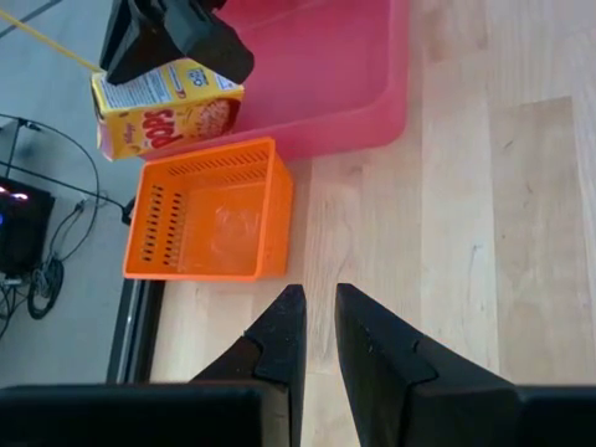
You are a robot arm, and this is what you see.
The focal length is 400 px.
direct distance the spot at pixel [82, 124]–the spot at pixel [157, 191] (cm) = 221
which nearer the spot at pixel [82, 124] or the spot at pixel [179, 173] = spot at pixel [179, 173]
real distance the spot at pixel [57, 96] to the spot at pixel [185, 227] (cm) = 264
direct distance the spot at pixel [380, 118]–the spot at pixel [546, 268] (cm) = 14
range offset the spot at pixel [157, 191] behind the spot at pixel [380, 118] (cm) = 10
